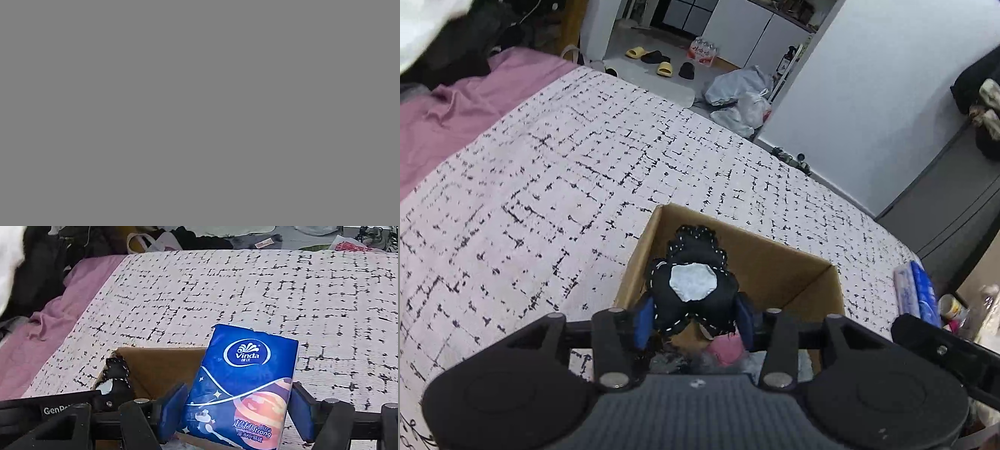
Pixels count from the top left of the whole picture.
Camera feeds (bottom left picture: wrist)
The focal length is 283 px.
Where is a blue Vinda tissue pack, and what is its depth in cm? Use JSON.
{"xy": [244, 388], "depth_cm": 12.0}
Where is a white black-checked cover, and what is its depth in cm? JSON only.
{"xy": [362, 313], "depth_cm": 38.1}
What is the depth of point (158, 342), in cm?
43.2
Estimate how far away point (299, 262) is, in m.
0.50
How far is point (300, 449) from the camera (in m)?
0.26
